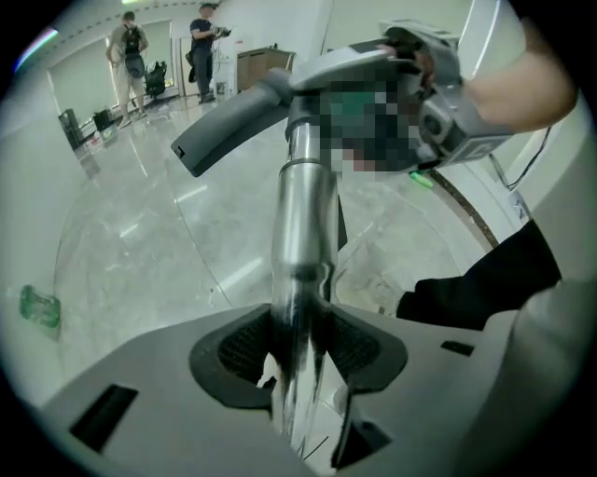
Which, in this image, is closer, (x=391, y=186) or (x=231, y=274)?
(x=231, y=274)

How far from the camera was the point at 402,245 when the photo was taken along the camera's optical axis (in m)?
0.446

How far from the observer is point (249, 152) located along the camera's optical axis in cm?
59.9

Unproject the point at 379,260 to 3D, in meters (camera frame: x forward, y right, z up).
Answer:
(0.392, 0.249, -0.071)

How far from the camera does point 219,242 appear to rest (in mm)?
335

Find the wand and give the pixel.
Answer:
(301,233)

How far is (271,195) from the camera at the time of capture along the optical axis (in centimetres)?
45.8

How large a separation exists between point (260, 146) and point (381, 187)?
657 mm

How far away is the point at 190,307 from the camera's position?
0.242 meters

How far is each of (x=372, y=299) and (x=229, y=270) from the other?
363 millimetres

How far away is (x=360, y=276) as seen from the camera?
354 mm

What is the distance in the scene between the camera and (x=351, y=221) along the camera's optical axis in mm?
457

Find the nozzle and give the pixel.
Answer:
(233,112)

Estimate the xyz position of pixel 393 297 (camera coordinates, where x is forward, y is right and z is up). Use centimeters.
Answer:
(33.4, 26.8, -16.9)

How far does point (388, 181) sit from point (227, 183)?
2.709 ft

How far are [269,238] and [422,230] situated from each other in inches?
26.06

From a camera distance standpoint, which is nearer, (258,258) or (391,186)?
(258,258)

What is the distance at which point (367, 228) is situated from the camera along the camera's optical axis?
454 millimetres

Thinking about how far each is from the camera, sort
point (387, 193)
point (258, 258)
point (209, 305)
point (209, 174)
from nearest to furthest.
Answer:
point (209, 305) < point (258, 258) < point (209, 174) < point (387, 193)
